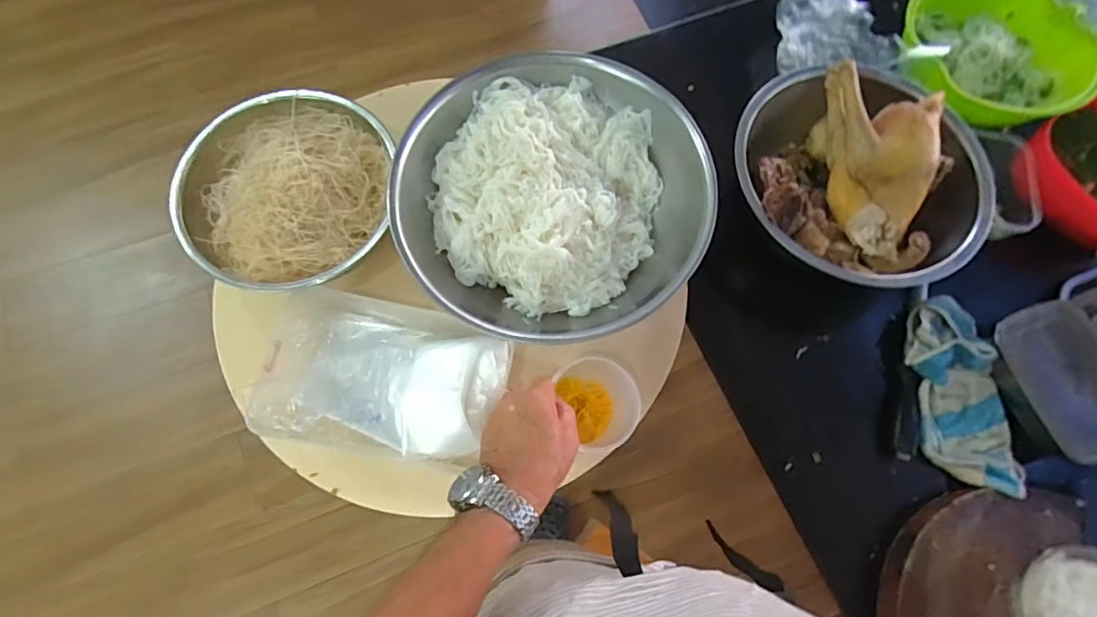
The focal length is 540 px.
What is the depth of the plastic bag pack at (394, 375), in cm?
60.4
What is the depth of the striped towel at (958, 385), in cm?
66.9
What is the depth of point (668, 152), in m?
0.590
